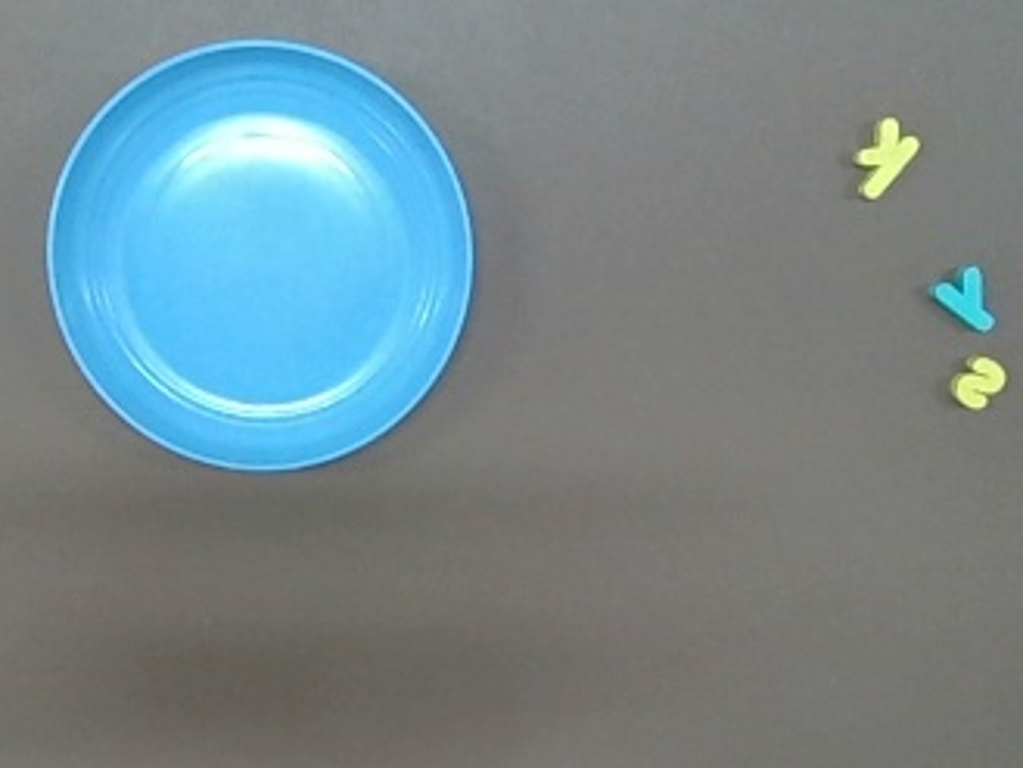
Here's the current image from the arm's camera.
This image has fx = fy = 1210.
The blue plate located at <256, 237> has a width of 0.20 meters.
The distance between the camera and the blue plate located at <256, 237> comes out to 0.57 meters.
